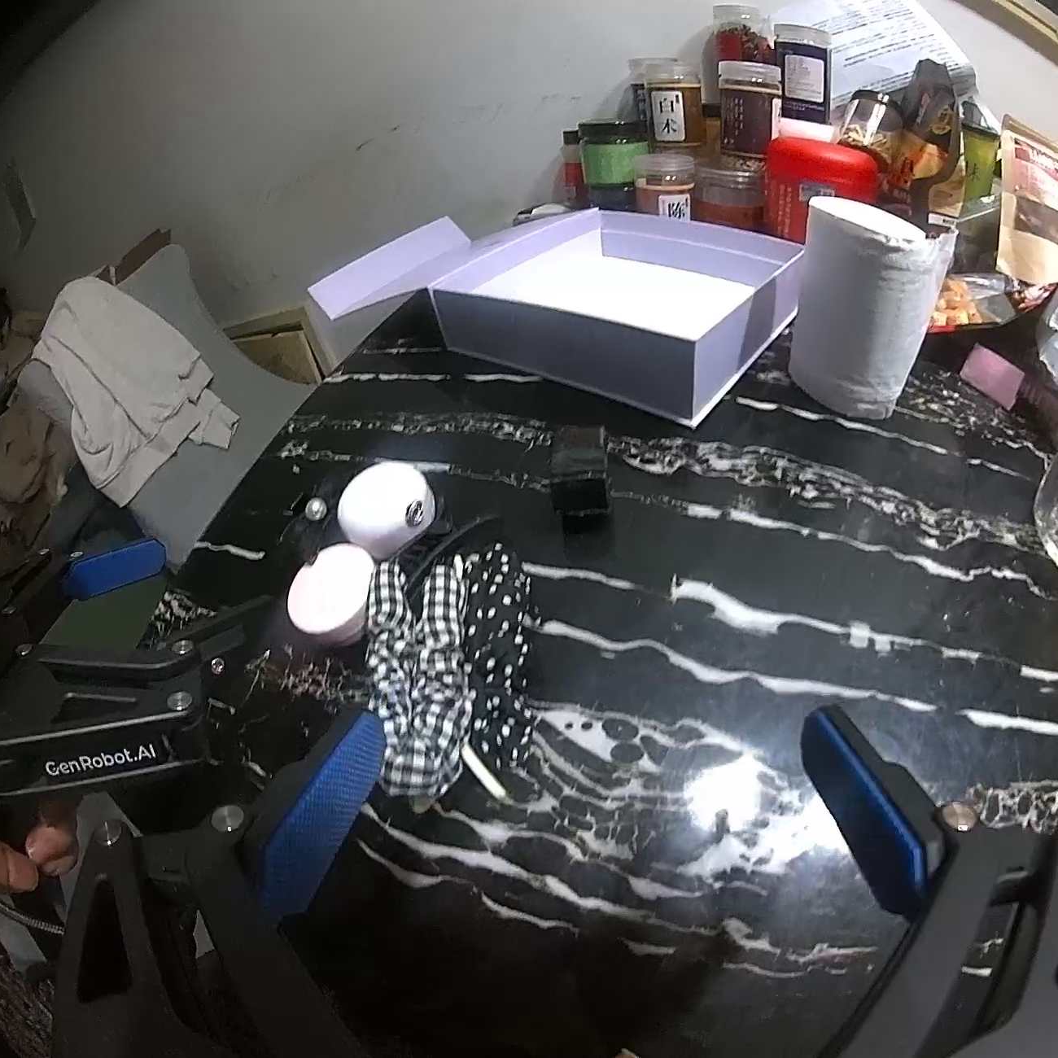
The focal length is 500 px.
What width must the gripper clear to close on the small black block in centimeters? Format: JSON Answer: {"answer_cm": 3}
Measure the straight-line distance from the small black block @ column 578, row 477 to the scrunchies @ column 454, row 660. Measure in centimeters. Format: JSON Answer: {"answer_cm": 11}
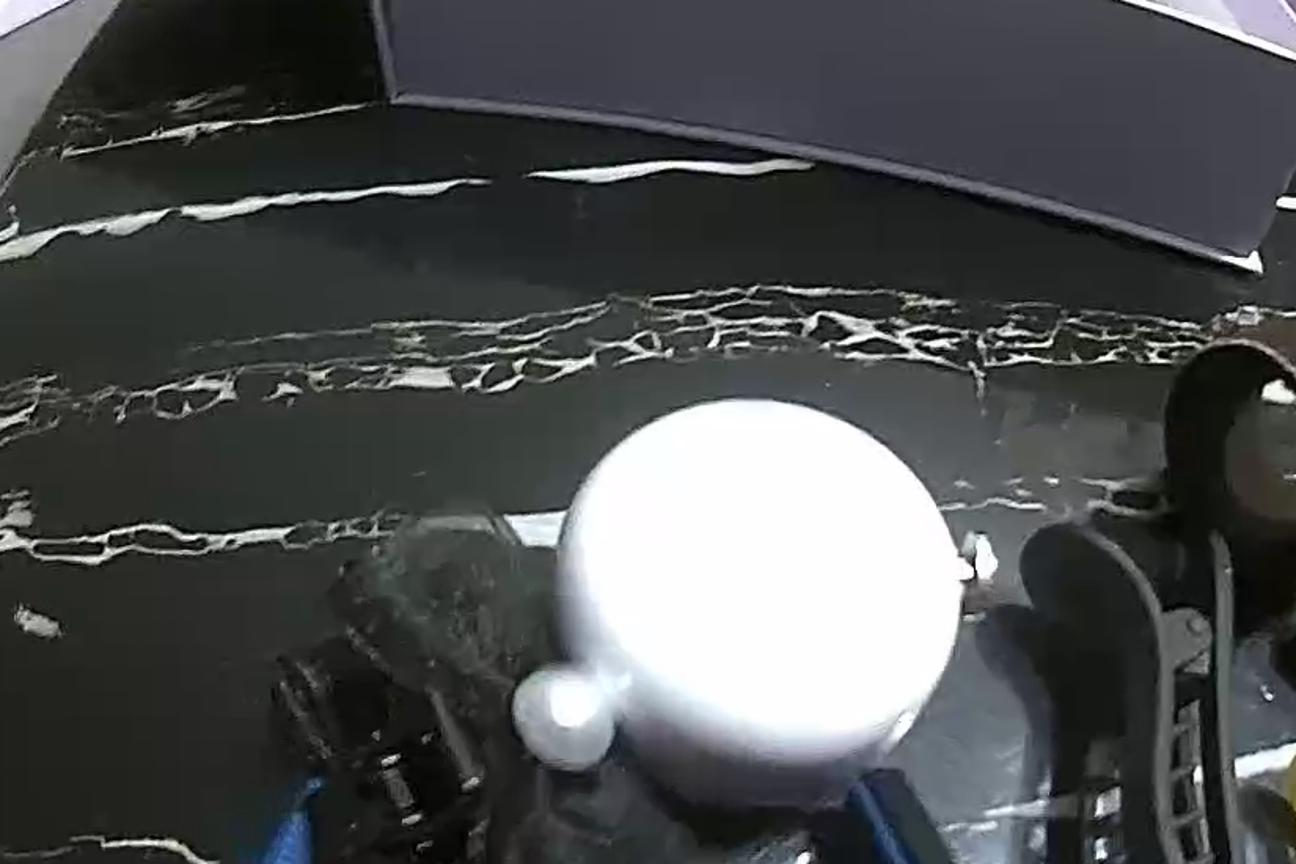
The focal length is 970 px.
What width must the gripper clear to close on the white compact in centimeters? Format: JSON Answer: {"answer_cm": 5}
